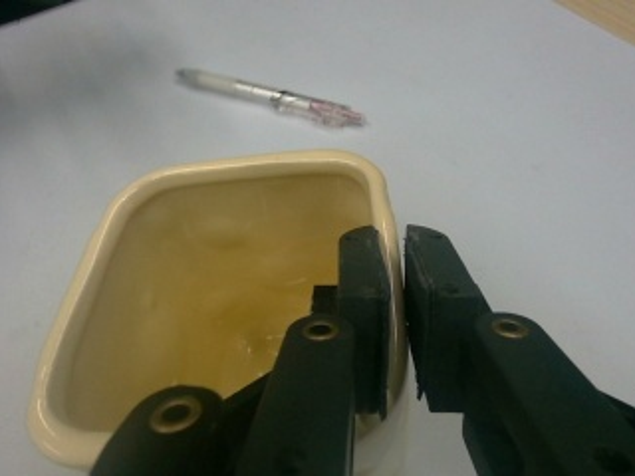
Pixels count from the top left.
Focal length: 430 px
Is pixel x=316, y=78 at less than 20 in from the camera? yep
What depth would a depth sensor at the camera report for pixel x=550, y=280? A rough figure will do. 8 in
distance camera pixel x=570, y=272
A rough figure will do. 8 in
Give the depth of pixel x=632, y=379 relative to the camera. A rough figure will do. 7 in
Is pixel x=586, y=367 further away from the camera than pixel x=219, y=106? nope
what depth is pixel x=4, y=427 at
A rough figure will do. 8 in
